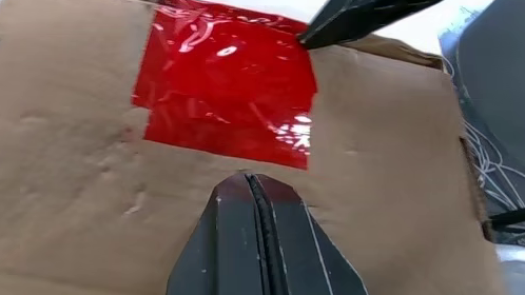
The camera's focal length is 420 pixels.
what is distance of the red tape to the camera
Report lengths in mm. around 116 mm
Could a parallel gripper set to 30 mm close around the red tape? no
